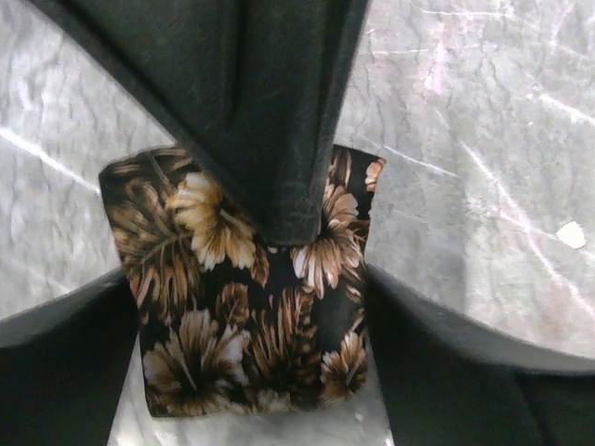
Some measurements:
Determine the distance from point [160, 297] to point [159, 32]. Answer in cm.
about 5.4 cm
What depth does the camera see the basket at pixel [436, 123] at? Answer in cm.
I don't see any basket in this image.
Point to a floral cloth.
[235, 307]
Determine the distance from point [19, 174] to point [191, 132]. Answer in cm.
about 12.4 cm
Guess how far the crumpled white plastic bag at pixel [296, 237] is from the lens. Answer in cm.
No crumpled white plastic bag in view, so I can't say.
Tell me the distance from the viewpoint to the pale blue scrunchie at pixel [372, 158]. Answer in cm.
There isn't a pale blue scrunchie in this view.
